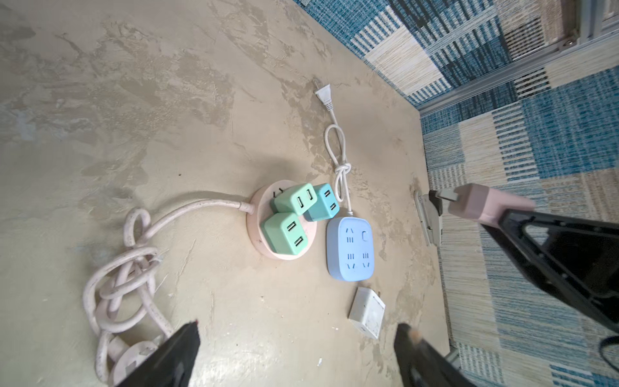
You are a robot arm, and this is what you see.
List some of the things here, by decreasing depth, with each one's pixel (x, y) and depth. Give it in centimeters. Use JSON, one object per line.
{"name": "white plastic box", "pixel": [366, 313], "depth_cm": 35.8}
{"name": "blue power strip", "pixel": [350, 257], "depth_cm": 35.5}
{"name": "round pink power strip", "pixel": [261, 200], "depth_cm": 27.0}
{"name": "green USB charger", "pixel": [297, 199], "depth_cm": 25.1}
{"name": "green USB charger", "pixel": [284, 233], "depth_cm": 22.8}

